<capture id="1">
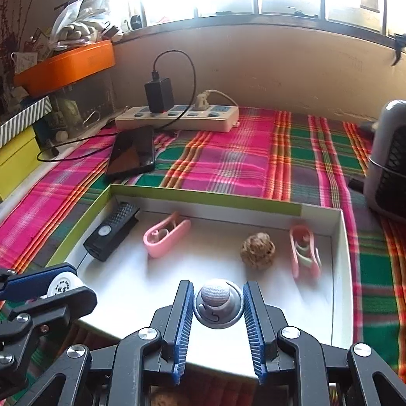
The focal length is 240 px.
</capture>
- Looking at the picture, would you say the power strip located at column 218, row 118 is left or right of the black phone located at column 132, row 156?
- right
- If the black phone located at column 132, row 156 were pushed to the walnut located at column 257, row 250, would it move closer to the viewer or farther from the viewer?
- closer
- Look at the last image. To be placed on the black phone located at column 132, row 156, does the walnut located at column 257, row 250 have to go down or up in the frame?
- up
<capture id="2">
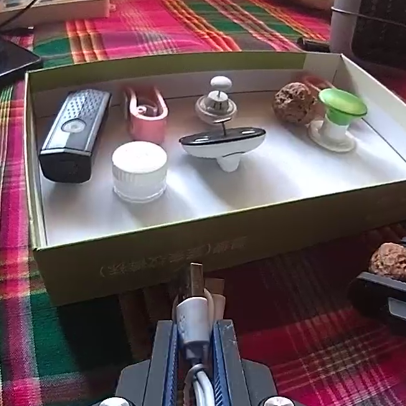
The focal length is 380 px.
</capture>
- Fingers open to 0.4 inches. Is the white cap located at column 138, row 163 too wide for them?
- yes
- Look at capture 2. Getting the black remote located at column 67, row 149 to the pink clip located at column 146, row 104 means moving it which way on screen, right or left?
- right
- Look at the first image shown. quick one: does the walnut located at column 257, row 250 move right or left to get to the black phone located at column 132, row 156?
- left
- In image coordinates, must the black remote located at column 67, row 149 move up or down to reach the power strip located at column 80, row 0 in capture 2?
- up
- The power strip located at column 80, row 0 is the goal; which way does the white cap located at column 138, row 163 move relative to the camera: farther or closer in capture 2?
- farther
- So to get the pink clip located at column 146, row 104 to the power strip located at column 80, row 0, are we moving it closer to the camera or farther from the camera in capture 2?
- farther
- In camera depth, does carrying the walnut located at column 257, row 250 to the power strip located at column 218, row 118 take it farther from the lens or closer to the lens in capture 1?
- farther
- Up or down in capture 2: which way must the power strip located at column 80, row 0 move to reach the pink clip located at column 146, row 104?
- down
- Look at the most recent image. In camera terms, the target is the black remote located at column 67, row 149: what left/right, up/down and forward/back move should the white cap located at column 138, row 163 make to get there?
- left: 1.4 inches / up: 0.3 inches / back: 0.1 inches
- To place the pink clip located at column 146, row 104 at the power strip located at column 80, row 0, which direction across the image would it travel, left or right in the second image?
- left
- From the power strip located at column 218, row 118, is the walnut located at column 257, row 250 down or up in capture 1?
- down
